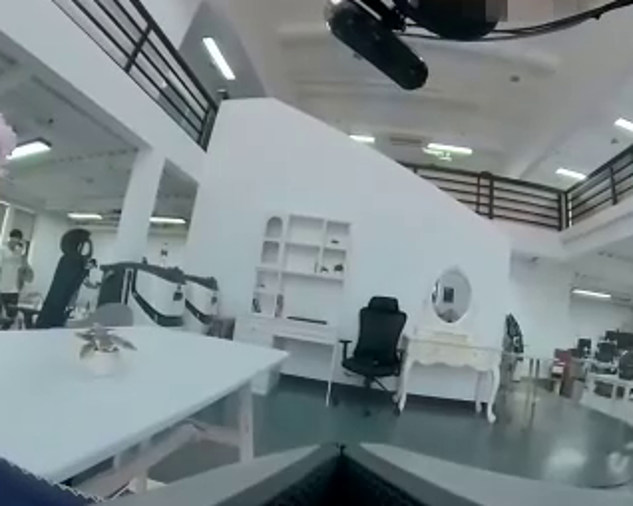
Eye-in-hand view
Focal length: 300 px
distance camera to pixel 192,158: 3.48m
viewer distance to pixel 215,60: 5.04m
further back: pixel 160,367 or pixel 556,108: pixel 556,108
